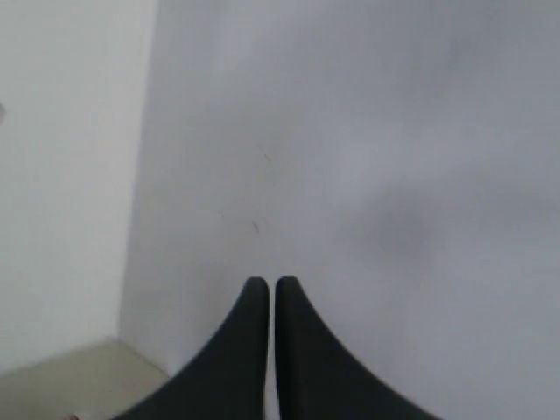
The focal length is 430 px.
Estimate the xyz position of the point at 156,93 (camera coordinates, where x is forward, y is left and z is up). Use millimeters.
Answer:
(960, 271, 219)

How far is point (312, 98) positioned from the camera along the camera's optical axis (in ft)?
2.27

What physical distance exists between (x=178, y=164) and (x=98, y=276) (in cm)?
35.2

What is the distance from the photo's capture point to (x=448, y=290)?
0.57 meters

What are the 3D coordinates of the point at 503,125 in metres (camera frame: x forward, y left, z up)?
(0.520, -0.269, 0.079)

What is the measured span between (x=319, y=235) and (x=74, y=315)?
0.66m

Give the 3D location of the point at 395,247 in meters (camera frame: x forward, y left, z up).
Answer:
(0.615, -0.167, -0.079)

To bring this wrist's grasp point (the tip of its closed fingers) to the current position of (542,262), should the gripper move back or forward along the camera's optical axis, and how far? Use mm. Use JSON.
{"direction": "forward", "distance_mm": 383}

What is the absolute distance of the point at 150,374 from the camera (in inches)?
38.91

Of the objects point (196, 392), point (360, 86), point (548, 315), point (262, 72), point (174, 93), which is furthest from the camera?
point (174, 93)

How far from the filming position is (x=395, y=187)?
0.61 m

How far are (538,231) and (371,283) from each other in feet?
0.76

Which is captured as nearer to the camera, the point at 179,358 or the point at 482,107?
the point at 482,107

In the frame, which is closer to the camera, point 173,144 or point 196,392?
point 196,392

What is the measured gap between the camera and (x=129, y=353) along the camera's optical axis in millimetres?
1060

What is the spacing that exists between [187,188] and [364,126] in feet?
1.39

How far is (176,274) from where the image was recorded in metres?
0.94

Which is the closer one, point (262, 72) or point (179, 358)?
point (262, 72)

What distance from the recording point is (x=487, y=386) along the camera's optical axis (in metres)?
0.55

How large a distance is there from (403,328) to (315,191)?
24.2 cm

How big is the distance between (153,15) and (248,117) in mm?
373

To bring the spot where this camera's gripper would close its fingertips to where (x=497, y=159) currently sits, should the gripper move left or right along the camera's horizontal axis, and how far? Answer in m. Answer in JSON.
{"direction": "right", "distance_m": 0.266}

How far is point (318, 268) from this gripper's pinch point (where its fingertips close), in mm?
593

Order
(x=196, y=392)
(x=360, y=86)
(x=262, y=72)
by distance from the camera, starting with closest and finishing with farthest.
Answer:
(x=196, y=392) → (x=360, y=86) → (x=262, y=72)

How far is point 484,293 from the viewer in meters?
0.55

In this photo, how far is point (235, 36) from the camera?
0.80 meters

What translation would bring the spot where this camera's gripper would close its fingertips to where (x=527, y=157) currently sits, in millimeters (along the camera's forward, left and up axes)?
(386, -290, 72)
